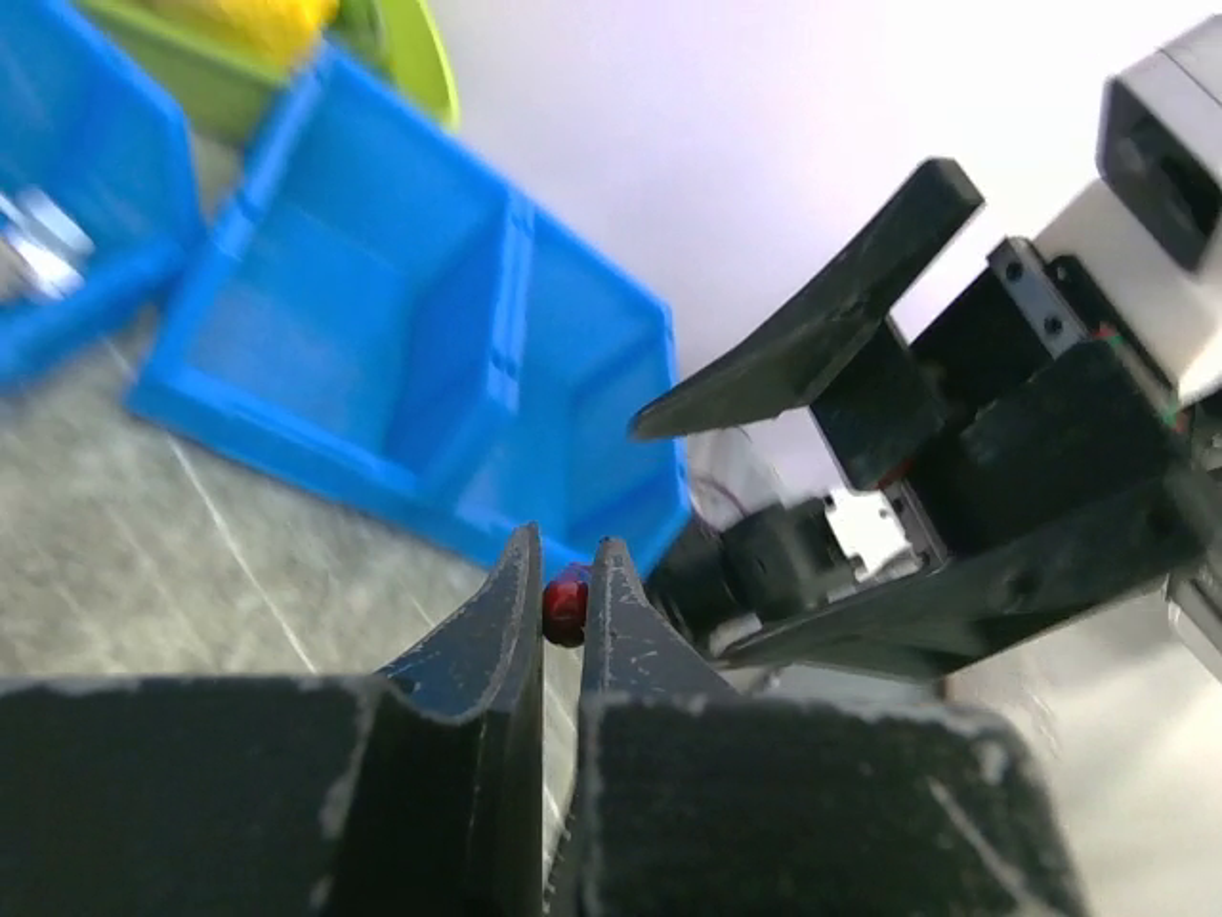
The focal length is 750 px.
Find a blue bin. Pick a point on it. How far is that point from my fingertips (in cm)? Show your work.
Where the fingertips would meet: pixel (578, 552), depth ~ 14.9 cm
Blue bin: pixel (392, 335), depth ~ 52.2 cm
Ahead = object depth - fingertip depth = 52.2 - 14.9 = 37.3 cm
Right of the fingertips ~ -14.5 cm
Down from the fingertips ~ -10.7 cm
Distance = sqrt(ahead**2 + right**2 + down**2) = sqrt(37.3**2 + (-14.5)**2 + (-10.7)**2) = 41.4 cm
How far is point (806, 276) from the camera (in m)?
0.728
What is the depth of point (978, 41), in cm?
58.4
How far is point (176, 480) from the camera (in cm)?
37.2
